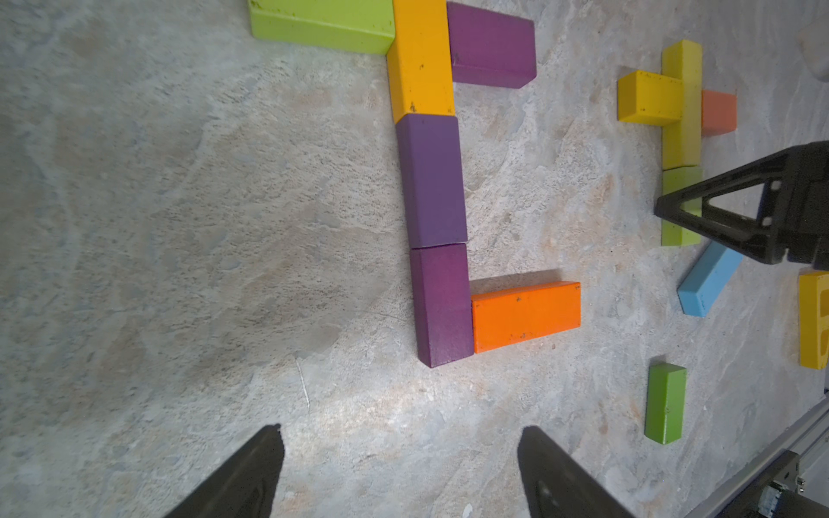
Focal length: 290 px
(1) Which direction and how far sideways to align the fingertips with the orange block at 516,315, in centimeters? Answer in a sentence.
Solution: For the fingers to line up with the orange block at 516,315, the hand should shift 6.6 cm right.
(2) What left-right and up-down translation of the end effector aligns it with the yellow-orange block at 419,58, leaving depth alone, in centimeters? Answer in a sentence.
Solution: Along its own axes, the gripper should go toward the yellow-orange block at 419,58 by 0.7 cm right and 11.0 cm up.
(3) which direction should the robot hand go, and how much, to face the purple block at 441,295 straight on
Answer in centimeters. Answer in a sentence.
Solution: The planar move that aligns the end effector with the purple block at 441,295 is 2.0 cm right and 1.1 cm up.
(4) Tell me whether the jaws would still fall short of the purple block at 441,295 once pushed 3 cm along their axis.
Solution: Yes
(5) Depth estimate for the yellow-orange block at 419,58, please. Answer in centimeters. Answer in a sentence.
Solution: The range from the camera to the yellow-orange block at 419,58 is 13.4 cm.
(6) Tool tip moves 4 cm along its heading. Still short of the orange block at 516,315 afterwards?
Solution: Yes
